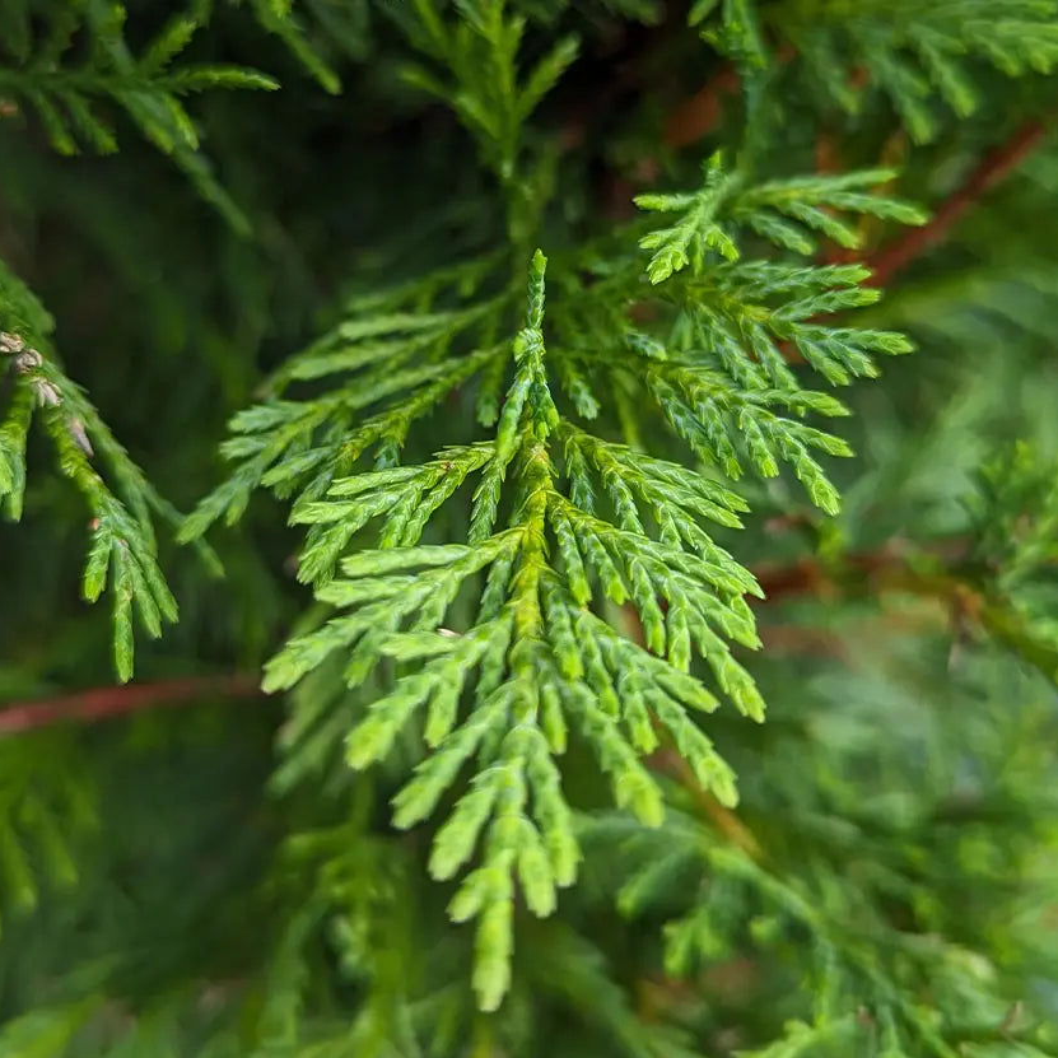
- Tell me if the spot at column 613, row 200 is farther away than the sprig of foliage at column 529, row 633. Return JSON.
- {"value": true}
- Kindly provide the distance between the sprig of foliage at column 529, row 633 and the spot at column 661, row 41. [meters] Round it. Return JSON.
- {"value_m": 0.10}
- Work out how far the spot at column 988, row 220 is from the camera's viewpoint. [meters] Round it. Return JSON.
- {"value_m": 0.25}
- what is distance of the spot at column 835, row 577 to the camera
[meters] Round it. Return JSON.
- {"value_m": 0.24}
- From this vantage point, how far off is the spot at column 661, row 41? [meters] Round it. Return JSON.
- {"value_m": 0.23}
